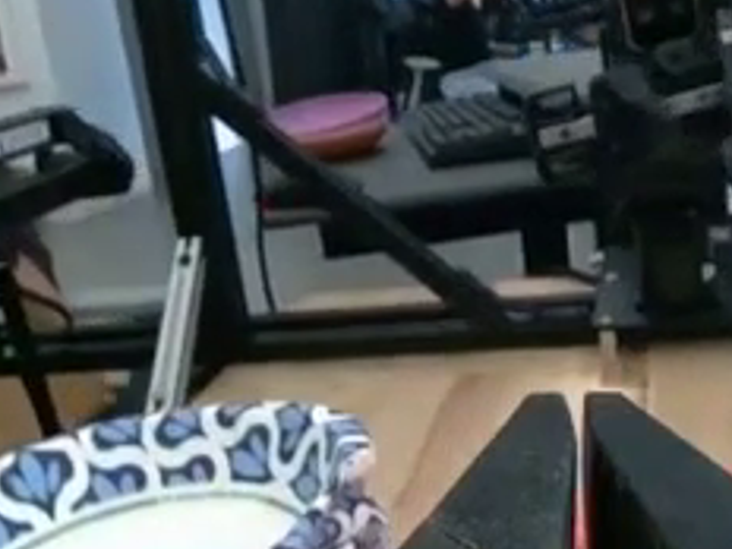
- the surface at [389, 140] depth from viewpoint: 56.3 inches
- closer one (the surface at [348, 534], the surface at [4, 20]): The surface at [348, 534]
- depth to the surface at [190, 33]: 31.0 inches
